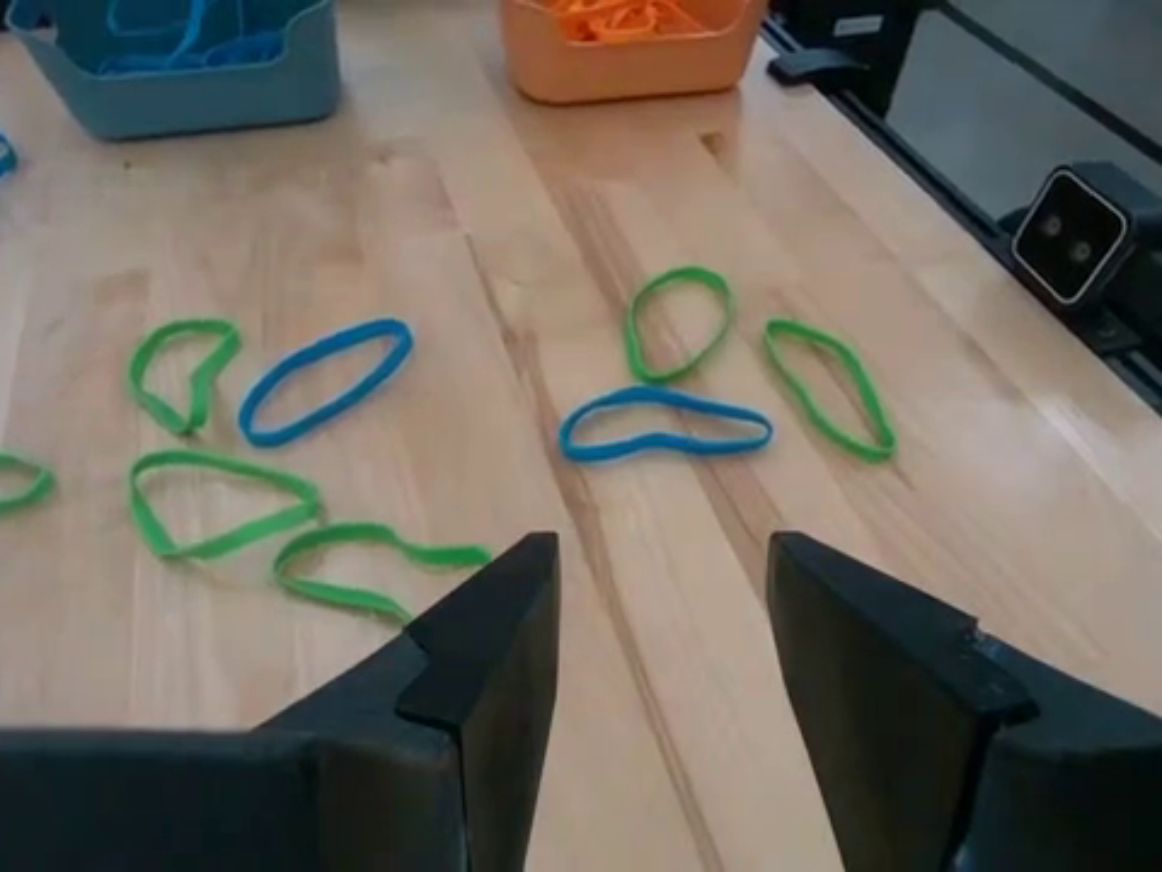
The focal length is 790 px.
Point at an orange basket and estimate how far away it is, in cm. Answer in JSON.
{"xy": [570, 71], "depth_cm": 42.4}
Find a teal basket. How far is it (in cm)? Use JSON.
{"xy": [279, 88], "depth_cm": 40.5}
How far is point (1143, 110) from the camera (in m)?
2.13
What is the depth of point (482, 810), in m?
0.06
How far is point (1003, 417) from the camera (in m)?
0.30
